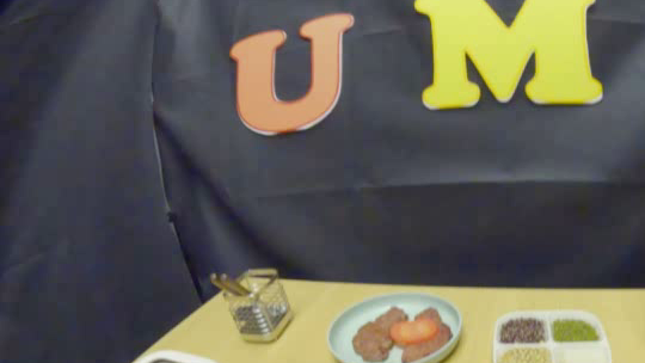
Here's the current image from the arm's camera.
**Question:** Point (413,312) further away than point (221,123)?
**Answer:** no

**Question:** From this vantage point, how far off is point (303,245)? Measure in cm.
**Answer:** 90.2

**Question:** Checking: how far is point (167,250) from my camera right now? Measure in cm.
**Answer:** 102.2

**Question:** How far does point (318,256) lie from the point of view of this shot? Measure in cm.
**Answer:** 88.9

